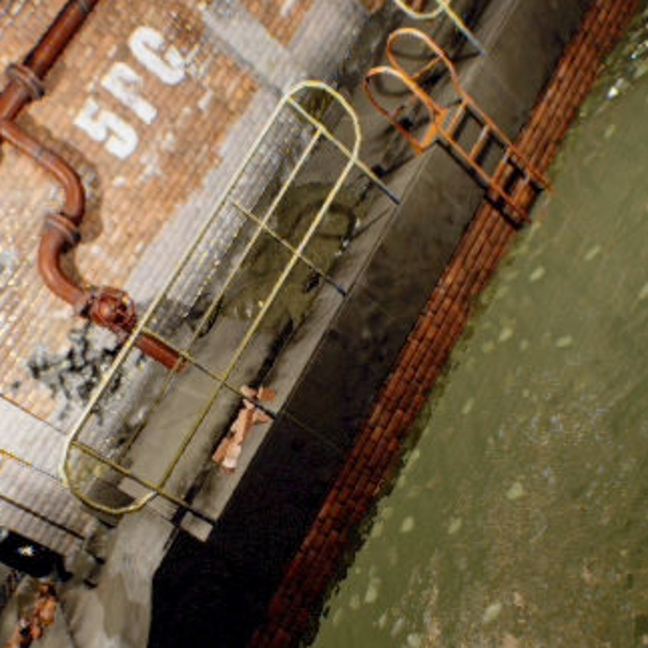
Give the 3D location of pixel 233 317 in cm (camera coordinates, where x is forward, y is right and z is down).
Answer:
(710, -100, -1)

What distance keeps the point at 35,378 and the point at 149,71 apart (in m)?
3.53

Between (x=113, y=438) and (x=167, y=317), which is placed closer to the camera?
(x=113, y=438)

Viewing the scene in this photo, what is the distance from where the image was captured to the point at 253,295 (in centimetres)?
691

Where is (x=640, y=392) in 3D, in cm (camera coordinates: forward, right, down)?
(734, 352, 83)

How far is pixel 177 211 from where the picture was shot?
743 cm

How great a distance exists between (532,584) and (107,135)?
649cm

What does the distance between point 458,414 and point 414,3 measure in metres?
5.25

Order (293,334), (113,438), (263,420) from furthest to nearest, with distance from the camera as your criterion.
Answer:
(113,438) → (293,334) → (263,420)

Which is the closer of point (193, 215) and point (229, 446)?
point (229, 446)

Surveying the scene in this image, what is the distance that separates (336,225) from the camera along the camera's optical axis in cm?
665

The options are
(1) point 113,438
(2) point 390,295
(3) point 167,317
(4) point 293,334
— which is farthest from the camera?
(3) point 167,317

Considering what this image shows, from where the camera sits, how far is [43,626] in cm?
798

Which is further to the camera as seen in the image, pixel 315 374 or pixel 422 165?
pixel 422 165

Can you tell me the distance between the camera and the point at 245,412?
223 inches

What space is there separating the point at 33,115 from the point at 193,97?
174 centimetres

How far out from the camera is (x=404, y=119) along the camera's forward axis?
7174 mm

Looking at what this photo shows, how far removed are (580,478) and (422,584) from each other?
223cm

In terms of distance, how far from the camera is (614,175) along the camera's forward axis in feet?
24.2

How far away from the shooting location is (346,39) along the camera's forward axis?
871 cm

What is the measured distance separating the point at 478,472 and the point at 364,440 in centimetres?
134

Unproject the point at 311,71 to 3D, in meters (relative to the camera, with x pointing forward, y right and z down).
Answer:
(8.43, -0.18, -2.91)

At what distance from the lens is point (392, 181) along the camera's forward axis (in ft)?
21.7
